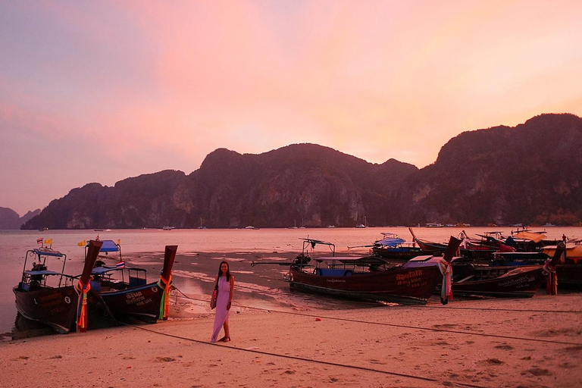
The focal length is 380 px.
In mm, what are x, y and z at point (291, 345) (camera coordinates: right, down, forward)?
(9, 3426, 8648)

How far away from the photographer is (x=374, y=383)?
576 cm

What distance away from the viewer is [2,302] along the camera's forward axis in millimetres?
19859

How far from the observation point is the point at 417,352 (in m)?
7.42

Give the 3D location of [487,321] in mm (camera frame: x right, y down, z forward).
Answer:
(5374, 3489, 10430)

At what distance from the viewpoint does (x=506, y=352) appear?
6996 millimetres

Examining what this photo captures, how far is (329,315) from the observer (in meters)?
13.5

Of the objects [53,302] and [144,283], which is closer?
[53,302]

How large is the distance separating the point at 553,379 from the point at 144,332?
1036 centimetres

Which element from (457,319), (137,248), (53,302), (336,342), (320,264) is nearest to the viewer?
(336,342)

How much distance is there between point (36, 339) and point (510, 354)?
1320 centimetres

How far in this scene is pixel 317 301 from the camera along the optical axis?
61.7 ft

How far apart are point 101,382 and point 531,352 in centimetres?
757

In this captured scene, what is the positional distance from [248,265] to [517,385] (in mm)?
30942

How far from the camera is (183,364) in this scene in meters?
7.31

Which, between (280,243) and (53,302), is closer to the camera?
(53,302)

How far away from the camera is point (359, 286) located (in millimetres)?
18469

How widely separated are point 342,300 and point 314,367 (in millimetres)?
12662

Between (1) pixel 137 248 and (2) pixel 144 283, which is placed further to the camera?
(1) pixel 137 248

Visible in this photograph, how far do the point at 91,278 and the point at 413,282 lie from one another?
12.4m

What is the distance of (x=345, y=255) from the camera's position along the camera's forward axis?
44.9 meters

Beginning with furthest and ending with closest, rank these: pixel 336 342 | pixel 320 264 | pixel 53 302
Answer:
pixel 320 264 > pixel 53 302 > pixel 336 342

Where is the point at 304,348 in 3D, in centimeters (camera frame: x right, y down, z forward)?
(29, 334, 823)
